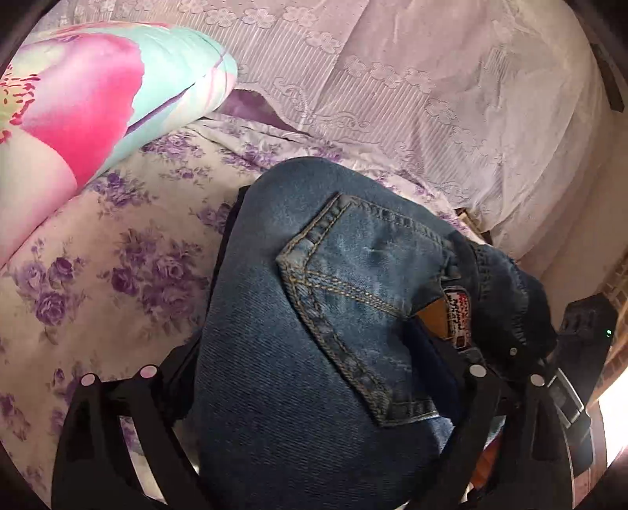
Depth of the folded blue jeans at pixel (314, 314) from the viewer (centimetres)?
6.7 centimetres from the camera.
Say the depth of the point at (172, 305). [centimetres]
12.3 centimetres from the camera.
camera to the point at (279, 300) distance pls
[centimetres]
Its depth is about 6.7 centimetres.
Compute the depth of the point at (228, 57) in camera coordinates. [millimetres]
Roughly 240 millimetres.
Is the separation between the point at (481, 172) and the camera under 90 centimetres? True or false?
True.
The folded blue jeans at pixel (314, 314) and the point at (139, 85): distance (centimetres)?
Just about 19.5 centimetres.
